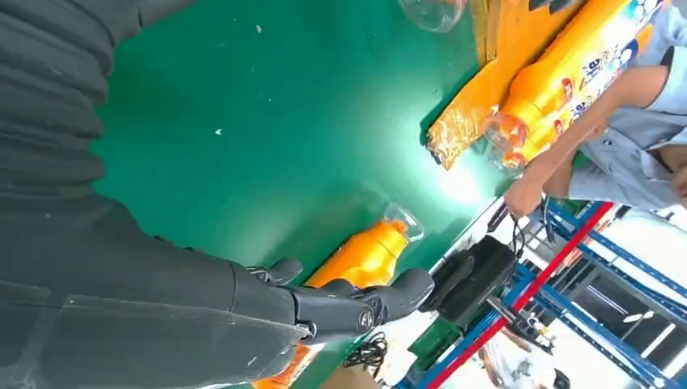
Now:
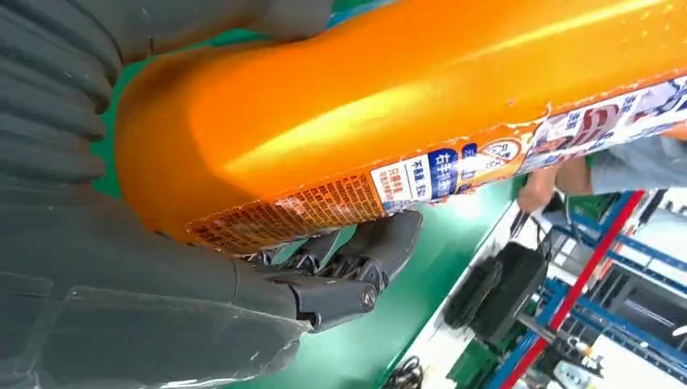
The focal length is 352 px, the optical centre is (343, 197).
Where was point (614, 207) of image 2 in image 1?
[593, 204]
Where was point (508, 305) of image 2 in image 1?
[474, 295]
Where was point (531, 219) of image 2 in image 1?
[510, 216]
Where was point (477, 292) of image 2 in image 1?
[447, 281]
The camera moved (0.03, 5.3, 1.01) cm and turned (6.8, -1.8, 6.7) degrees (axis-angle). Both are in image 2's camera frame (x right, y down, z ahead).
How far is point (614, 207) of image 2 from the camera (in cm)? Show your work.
In image 1: (593, 204)
Lens distortion: small
Corrected for the turn = (593, 204) rotated by (-6.8, 1.8, -6.7) degrees = (613, 216)
Disparity in y = 216 − 207 = 9 px, too small to triangulate
Depth by eye ≈ 240.1 cm
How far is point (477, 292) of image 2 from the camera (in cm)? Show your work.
In image 1: (447, 281)
Lens distortion: small
Corrected for the turn = (447, 281) rotated by (-6.8, 1.8, -6.7) degrees = (475, 314)
Disparity in y = 314 − 292 = 22 px
Pixels from centre = 314 − 197 = 117 px
Depth = (focal length × move down − pixels from centre × move ahead) / disparity = (352 × 5.3 − 117 × 1.01) / 22 = (1865.6 − 118.17) / 22 = 1747.43 / 22 = 79.4 cm
